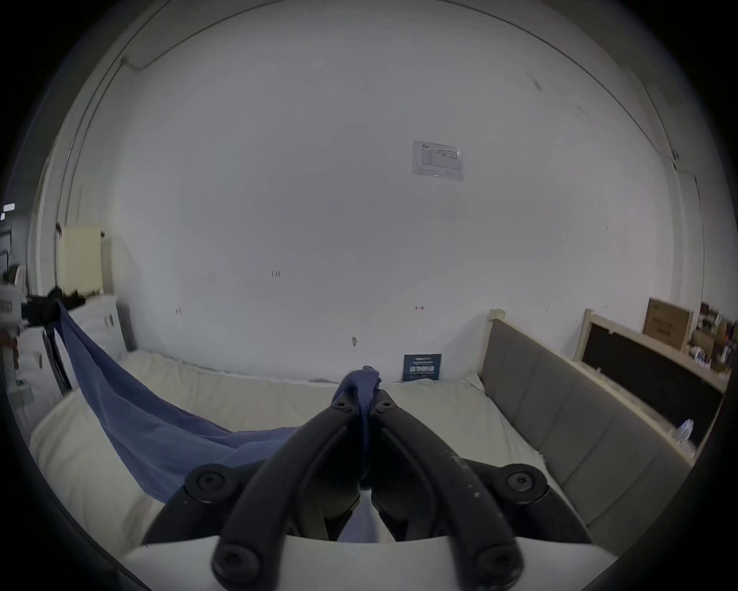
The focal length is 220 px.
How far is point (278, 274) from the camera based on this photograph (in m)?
0.863

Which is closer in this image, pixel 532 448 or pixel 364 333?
pixel 532 448

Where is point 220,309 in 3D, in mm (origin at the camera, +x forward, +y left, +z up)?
(886, 710, -63)

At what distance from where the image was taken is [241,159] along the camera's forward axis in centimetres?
74.8

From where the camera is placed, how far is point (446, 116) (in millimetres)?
730

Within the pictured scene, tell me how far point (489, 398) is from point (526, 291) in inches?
21.71

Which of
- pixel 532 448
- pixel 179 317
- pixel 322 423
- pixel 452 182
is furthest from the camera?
pixel 179 317

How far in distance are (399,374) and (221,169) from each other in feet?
4.195

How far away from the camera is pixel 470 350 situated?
950 mm

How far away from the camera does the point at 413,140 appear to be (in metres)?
0.760

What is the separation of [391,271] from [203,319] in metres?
0.958

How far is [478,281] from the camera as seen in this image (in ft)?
2.910

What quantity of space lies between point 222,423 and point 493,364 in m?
1.037

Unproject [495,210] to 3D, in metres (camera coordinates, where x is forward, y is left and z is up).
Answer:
(0.824, -0.562, 0.384)

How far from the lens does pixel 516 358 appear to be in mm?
628

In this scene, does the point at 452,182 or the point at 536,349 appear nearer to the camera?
the point at 536,349

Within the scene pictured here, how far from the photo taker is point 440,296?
0.898 meters

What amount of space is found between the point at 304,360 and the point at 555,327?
135.8cm

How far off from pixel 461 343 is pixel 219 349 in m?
1.195

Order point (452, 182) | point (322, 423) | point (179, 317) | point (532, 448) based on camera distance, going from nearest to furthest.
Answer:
point (322, 423)
point (532, 448)
point (452, 182)
point (179, 317)

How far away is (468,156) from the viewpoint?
0.774m

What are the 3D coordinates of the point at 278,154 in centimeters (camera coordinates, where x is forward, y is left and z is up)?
(75.6, 38.9, 60.5)

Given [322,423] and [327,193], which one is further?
[327,193]
